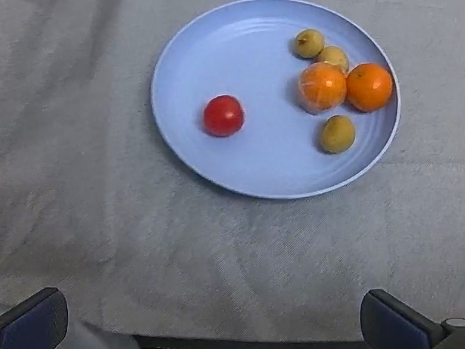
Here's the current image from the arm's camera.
> Please report the distance between the lens and the light blue plate near 193,155. If something is missing from the image, reply 'not visible'.
It's roughly 33.0 centimetres from the lens.
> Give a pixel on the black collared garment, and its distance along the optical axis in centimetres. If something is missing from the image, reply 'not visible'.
not visible
> Find a red tomato. Give the pixel, then the depth in centimetres. If something is missing from the image, reply 'not visible'.
223,115, 33.0 centimetres
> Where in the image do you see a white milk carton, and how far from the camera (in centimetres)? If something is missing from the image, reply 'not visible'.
not visible
